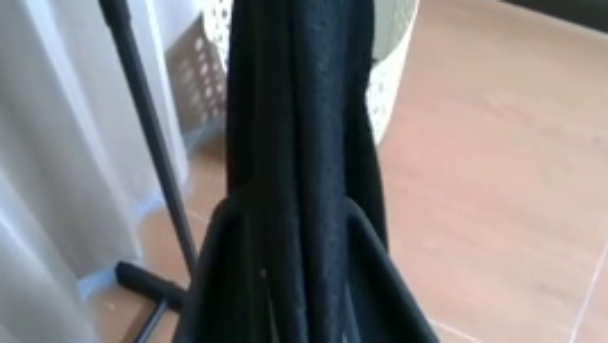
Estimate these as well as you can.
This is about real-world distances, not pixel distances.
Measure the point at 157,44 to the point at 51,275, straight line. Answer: Around 1.3 feet, point to point.
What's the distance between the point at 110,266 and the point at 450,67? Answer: I'd say 2.9 feet.
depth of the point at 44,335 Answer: About 4.1 feet from the camera.
